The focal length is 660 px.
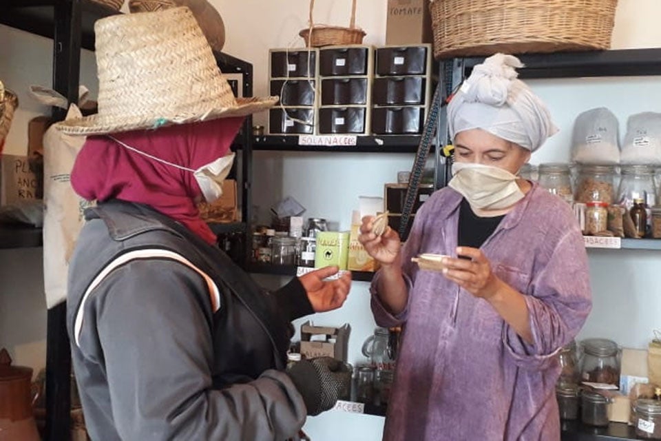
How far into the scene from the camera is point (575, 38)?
5.91ft

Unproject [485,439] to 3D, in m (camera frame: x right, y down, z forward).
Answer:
(0.35, 0.50, 1.51)

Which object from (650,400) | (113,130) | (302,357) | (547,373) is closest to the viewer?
(113,130)

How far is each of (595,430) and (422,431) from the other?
67 centimetres

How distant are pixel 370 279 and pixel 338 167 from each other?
571 millimetres

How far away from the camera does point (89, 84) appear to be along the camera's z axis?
2.22m

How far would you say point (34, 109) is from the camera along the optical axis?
202 cm

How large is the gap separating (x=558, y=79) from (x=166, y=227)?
68.8 inches

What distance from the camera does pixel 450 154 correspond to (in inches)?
79.0

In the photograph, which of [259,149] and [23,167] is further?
[259,149]

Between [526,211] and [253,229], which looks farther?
[253,229]

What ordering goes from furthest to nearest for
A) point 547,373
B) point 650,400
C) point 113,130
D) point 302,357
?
point 302,357 > point 650,400 > point 547,373 > point 113,130

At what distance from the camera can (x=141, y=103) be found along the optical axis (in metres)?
1.14

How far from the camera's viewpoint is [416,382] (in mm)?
1620

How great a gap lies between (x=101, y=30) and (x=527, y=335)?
41.3 inches

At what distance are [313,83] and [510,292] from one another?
116 cm

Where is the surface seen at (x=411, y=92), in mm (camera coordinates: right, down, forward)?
(260, -410, 2127)

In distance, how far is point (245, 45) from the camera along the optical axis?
2.72m

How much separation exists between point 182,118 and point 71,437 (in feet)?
3.31

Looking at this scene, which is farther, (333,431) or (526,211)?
(333,431)

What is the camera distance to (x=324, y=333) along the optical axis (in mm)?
2479

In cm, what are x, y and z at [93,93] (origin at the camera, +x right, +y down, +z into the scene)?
(-79, -42, 221)

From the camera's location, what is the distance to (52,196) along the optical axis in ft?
5.17
